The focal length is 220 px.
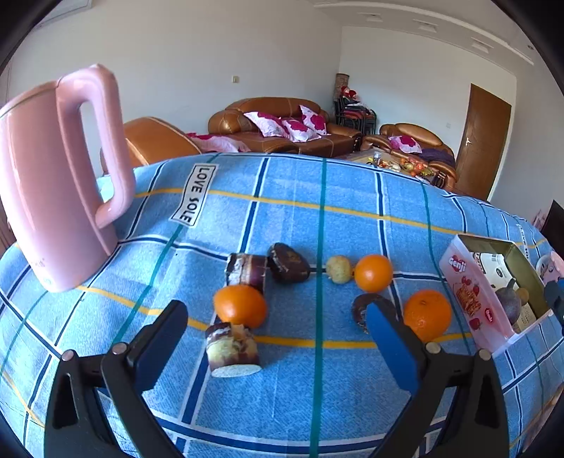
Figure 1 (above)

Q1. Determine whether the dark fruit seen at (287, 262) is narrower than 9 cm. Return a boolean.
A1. true

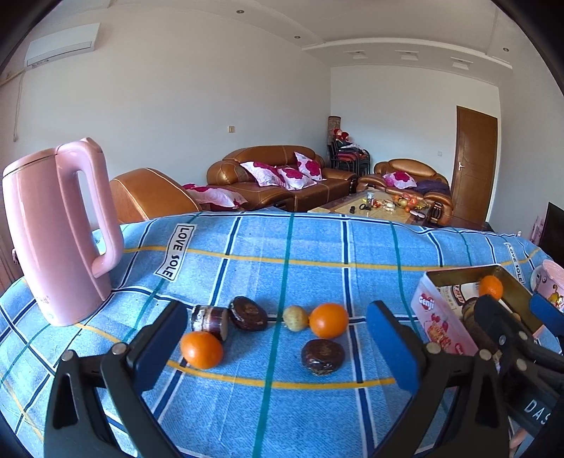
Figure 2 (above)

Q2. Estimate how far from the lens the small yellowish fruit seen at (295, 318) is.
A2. 19.6 cm

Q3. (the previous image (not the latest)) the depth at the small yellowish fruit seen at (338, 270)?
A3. 18.2 cm

